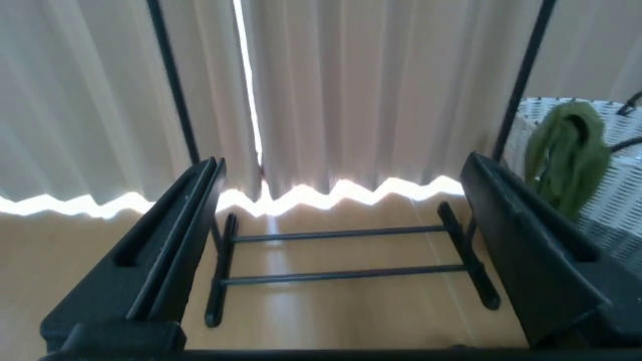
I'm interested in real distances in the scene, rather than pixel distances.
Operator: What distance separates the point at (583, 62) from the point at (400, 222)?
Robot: about 0.75 m
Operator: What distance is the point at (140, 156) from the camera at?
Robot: about 1.14 m
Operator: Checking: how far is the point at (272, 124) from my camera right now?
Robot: about 1.10 m
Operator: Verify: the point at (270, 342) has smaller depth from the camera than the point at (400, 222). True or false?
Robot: true
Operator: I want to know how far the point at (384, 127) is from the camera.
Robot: about 1.11 m
